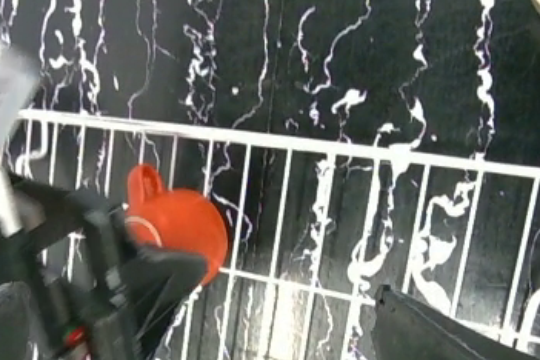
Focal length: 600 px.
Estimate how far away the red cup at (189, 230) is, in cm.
37.4
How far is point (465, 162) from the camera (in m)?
0.308
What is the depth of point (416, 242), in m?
0.370
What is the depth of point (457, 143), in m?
0.354
